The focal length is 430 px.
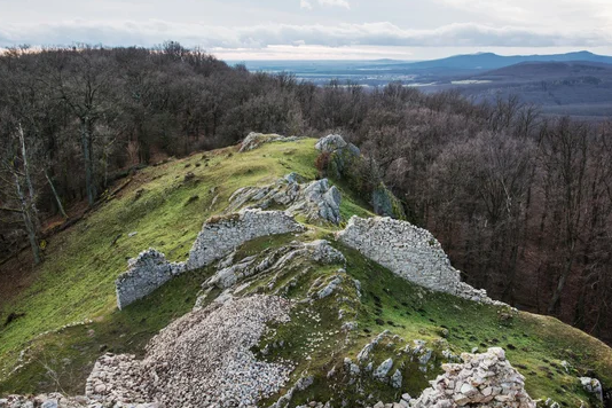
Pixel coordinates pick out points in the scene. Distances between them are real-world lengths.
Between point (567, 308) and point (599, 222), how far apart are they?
342 inches

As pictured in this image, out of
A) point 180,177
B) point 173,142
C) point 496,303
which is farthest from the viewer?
point 173,142

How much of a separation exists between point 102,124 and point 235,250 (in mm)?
41078

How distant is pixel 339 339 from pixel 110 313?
14278 millimetres

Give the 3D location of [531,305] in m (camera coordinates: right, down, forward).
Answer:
(21.76, 9.82, 42.10)

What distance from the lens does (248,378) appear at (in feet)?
51.0

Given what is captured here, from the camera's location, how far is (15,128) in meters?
44.5

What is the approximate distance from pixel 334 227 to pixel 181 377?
44.7ft

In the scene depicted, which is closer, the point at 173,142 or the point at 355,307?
the point at 355,307

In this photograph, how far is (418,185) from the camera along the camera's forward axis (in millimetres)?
50111

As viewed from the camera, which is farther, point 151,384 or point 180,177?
point 180,177

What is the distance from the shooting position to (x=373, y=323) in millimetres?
17190

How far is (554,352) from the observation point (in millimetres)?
19060

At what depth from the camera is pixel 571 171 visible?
35.6 metres

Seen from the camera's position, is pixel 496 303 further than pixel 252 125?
No

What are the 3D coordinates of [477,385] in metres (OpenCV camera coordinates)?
(3.92, 4.16, 9.90)

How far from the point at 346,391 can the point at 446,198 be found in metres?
32.7

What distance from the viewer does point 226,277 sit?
21.9m

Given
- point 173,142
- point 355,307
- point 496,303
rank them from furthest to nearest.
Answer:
point 173,142
point 496,303
point 355,307

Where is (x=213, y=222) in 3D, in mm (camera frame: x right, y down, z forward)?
(-5146, 1057, 24119)

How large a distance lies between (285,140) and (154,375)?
3794cm

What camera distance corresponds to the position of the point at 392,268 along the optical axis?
2253 centimetres

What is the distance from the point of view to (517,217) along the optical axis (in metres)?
42.6
